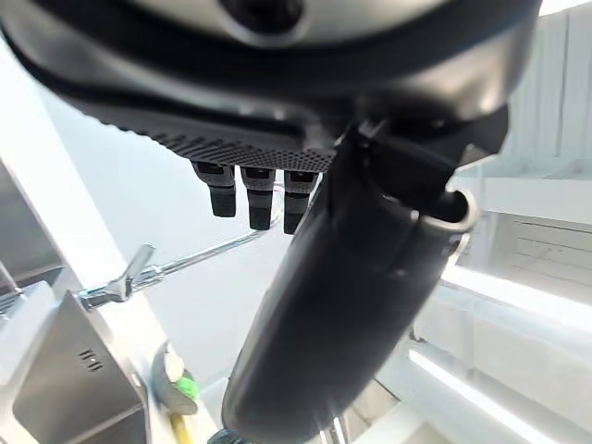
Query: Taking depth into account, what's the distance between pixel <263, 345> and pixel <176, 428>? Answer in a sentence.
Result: The actual distance between pixel <263, 345> and pixel <176, 428> is close to 85.7 centimeters.
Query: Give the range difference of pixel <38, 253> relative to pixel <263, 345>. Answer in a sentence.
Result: The range offset of pixel <38, 253> beyond pixel <263, 345> is 41.3 centimeters.
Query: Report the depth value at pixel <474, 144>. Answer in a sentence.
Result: The camera is separated from pixel <474, 144> by 5.1 centimeters.
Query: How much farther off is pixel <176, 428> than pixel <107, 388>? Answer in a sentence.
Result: Along the optical axis, pixel <176, 428> lies beyond pixel <107, 388> by 16.5 centimeters.
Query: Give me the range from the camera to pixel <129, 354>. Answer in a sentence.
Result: The range from the camera to pixel <129, 354> is 62.7 centimeters.
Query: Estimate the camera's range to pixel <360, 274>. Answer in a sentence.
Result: Pixel <360, 274> appears at a camera distance of 5.6 centimeters.
